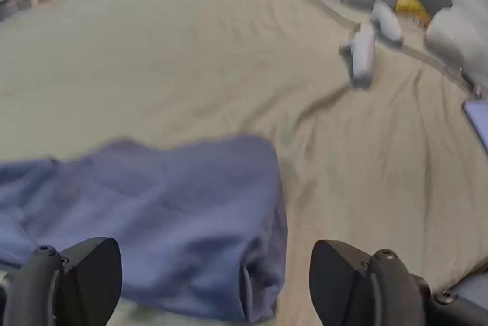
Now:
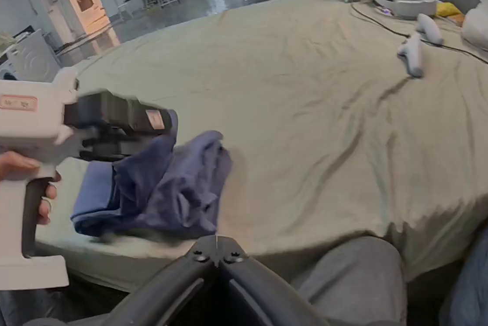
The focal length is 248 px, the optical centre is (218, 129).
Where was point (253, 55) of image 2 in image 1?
[153, 31]
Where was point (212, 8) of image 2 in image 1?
out of view
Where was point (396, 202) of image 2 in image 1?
[289, 304]
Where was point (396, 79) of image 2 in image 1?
[332, 87]
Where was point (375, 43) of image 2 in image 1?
[314, 31]
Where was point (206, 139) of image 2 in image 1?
[32, 166]
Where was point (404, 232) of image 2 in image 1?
out of view
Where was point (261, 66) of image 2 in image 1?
[155, 47]
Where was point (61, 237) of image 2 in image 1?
out of view
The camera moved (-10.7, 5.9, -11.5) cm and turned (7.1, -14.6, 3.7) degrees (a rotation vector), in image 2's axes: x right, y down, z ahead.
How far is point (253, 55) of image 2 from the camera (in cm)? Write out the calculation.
In image 1: (153, 31)
Lens distortion: too large to triangulate
Depth ~ 62.0 cm
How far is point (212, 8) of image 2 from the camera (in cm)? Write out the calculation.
In image 1: out of view, so can't triangulate
Depth ~ 383.0 cm
